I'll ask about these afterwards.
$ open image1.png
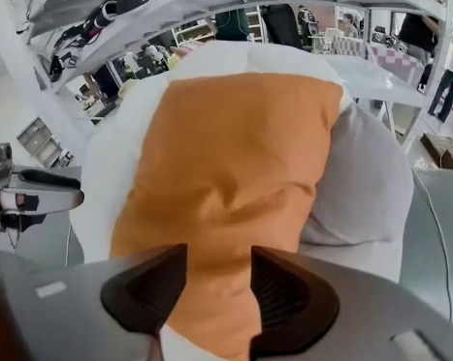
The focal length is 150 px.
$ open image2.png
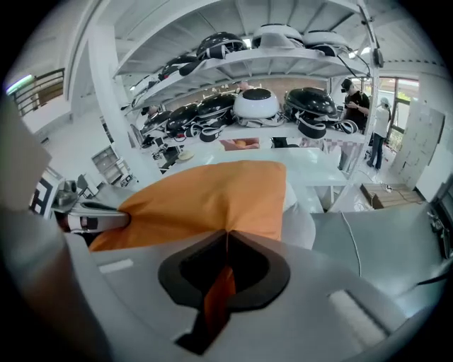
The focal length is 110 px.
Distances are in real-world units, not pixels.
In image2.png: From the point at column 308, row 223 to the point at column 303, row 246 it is 4.7 inches.
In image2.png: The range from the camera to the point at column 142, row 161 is 40.4 inches.
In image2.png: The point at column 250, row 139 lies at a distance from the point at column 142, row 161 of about 66.0 inches.
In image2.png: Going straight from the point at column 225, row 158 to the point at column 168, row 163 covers 34.3 inches.
